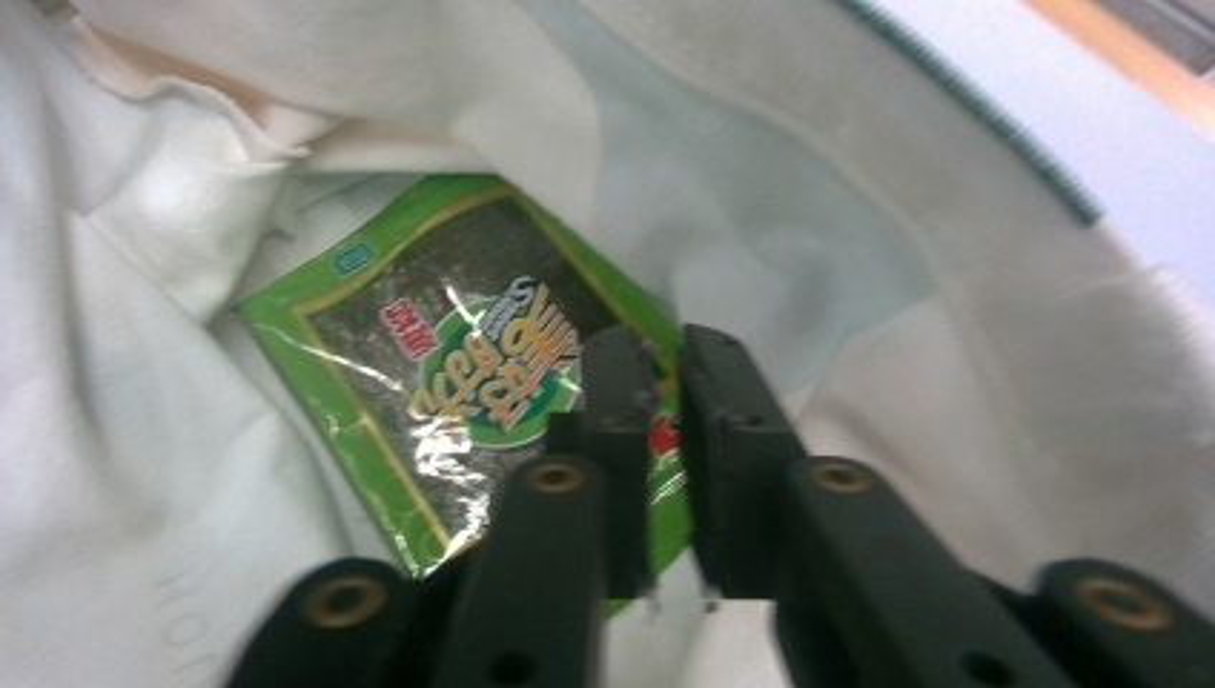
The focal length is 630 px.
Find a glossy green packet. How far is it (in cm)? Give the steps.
Pixel: (422, 331)
Endpoints: (358, 494), (651, 304)
Span in pixels = sqrt((651 - 358)^2 + (494 - 304)^2) = 349 px
Real span ≈ 10.6 cm
Depth = focal length * real span / span in pixels = 630 * 10.6 / 349 = 19.1 cm
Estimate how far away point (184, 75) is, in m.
0.19
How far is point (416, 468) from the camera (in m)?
0.18
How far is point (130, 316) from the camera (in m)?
0.17
